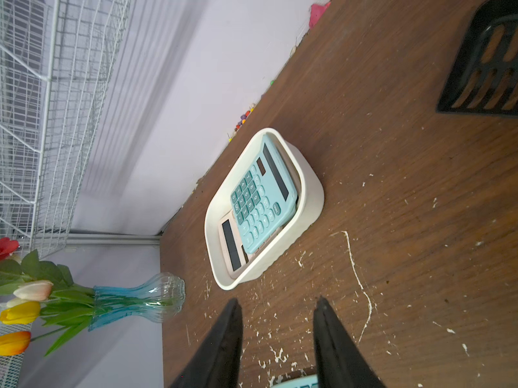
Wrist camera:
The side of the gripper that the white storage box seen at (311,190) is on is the right.
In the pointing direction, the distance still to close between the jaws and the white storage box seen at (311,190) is 19 cm.
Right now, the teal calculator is 24 cm from the gripper tips.
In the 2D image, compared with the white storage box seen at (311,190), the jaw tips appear lower.
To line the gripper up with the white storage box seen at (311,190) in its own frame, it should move 4 cm right and 4 cm down.
